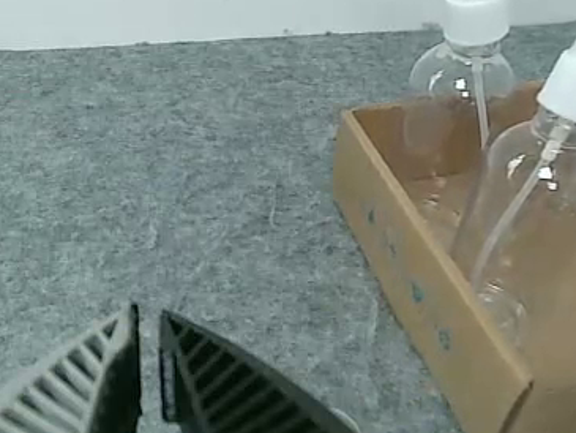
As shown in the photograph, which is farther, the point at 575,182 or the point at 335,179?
the point at 335,179

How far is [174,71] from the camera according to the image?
1.466 feet

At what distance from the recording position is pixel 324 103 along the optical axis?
0.434 meters

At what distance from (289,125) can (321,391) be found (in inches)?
6.99

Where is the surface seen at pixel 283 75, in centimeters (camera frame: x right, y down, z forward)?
(-0.3, -9.0, 45.3)

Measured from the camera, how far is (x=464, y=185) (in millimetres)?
373

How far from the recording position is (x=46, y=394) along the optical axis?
0.322 feet

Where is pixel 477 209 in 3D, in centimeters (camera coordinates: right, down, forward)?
(6.9, -0.3, 27.0)

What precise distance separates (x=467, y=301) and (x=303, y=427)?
166 millimetres

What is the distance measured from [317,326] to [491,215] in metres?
0.088

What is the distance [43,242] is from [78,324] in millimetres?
54

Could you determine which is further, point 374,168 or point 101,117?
point 101,117

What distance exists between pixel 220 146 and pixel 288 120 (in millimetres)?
47

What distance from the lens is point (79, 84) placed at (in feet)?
1.406

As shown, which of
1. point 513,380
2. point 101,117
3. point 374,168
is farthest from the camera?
point 101,117

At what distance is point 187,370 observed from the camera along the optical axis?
4.44 inches

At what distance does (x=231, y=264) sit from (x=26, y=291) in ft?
0.304

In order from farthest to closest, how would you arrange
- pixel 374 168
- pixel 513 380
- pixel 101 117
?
1. pixel 101 117
2. pixel 374 168
3. pixel 513 380

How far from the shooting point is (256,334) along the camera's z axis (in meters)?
0.301

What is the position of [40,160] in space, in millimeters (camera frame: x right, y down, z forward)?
(-133, -30, 372)

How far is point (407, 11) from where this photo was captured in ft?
1.620

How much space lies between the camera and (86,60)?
1.473 feet
